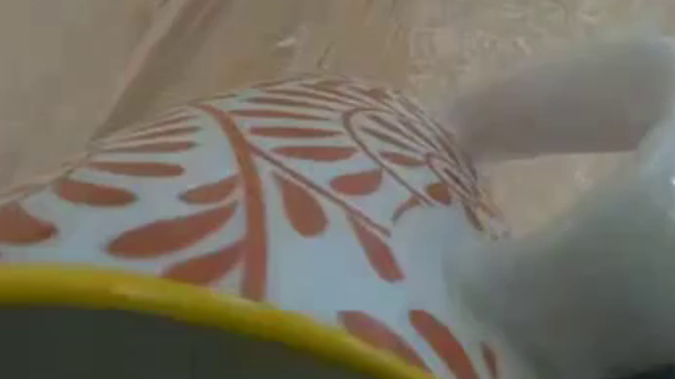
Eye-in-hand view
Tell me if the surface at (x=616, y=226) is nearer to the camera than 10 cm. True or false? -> true
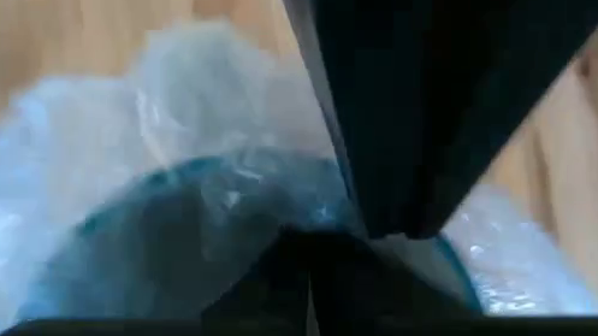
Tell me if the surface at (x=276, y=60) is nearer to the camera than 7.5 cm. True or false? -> false
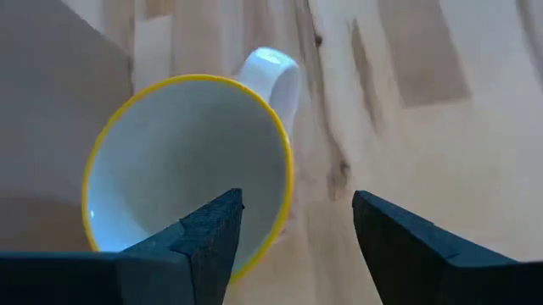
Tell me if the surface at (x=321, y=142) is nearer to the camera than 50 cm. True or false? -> true
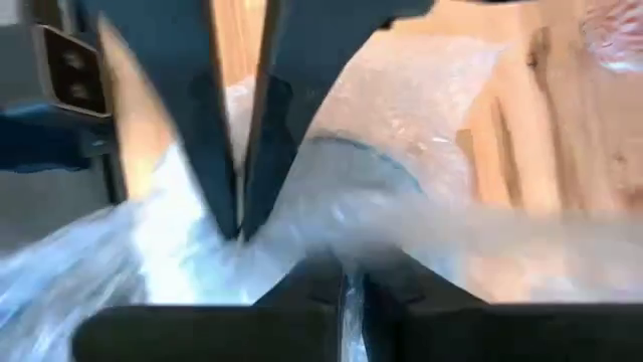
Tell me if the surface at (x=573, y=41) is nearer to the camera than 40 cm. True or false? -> true
